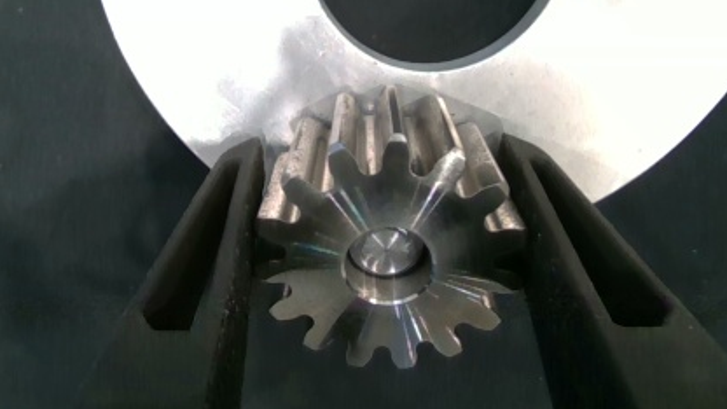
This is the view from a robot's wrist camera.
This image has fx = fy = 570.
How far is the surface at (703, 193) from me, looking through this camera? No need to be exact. 14 cm
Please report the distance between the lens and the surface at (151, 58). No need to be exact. 12 cm
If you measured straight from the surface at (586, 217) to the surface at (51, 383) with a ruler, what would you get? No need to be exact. 16 cm
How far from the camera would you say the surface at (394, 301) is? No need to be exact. 11 cm
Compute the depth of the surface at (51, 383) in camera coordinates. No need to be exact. 17 cm
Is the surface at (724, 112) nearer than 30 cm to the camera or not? Yes
